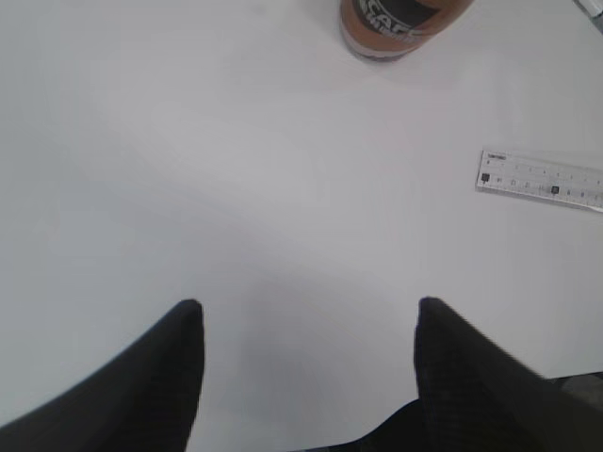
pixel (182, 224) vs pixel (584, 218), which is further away Pixel (584, 218).
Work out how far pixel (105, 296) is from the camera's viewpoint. 0.282m.
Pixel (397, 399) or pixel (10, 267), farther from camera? Pixel (397, 399).
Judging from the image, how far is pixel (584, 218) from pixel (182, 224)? 0.278m.
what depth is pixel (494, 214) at 0.321m.
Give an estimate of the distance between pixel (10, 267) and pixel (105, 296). 0.055m.
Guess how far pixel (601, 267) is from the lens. 0.337m.
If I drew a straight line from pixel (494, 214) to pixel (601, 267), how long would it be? 0.093m.
